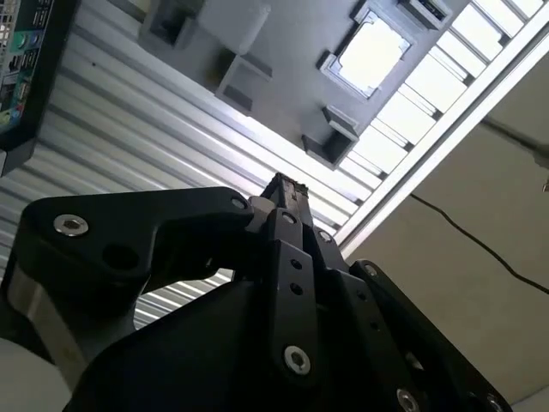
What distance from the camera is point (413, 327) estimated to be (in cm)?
9.6

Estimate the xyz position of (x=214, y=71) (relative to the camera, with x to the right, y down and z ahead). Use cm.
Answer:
(-5.3, -12.0, 30.4)

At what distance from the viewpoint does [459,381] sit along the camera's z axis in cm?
8.1

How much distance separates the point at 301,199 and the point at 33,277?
102 millimetres

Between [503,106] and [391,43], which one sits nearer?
[391,43]

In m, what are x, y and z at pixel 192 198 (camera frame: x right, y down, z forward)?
(-0.024, -0.002, 0.099)

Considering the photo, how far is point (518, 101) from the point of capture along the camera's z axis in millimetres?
1153

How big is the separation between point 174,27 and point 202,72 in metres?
0.043

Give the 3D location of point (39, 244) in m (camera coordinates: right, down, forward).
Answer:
(-0.045, 0.007, 0.064)

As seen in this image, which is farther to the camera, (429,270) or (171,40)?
(429,270)

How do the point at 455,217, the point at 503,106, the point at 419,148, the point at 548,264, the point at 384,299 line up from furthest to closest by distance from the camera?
1. the point at 548,264
2. the point at 455,217
3. the point at 503,106
4. the point at 419,148
5. the point at 384,299

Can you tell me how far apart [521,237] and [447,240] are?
31.8 cm

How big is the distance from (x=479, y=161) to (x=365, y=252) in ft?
1.854

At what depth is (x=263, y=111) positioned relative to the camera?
0.323m

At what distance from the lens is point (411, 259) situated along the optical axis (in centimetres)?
149.2

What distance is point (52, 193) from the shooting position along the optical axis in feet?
1.214

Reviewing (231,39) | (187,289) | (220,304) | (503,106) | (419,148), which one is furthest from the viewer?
(503,106)

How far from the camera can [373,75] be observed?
0.292 m

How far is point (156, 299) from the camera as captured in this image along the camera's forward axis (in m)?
0.456

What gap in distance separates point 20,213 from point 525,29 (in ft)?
1.779

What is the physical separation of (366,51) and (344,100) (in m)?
0.048

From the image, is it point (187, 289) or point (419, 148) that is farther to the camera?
point (187, 289)

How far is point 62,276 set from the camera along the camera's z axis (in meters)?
0.065
